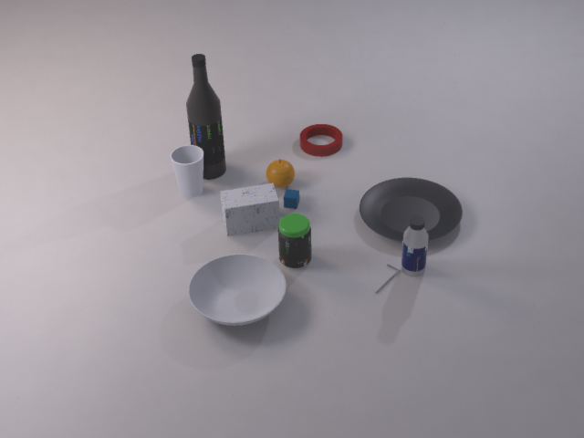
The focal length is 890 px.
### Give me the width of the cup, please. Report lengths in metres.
0.06 metres

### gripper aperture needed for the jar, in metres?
0.06 metres

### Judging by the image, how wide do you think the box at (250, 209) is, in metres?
0.12 metres

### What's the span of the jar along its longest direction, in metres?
0.11 metres

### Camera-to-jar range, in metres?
1.78 metres

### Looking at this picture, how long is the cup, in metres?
0.12 metres

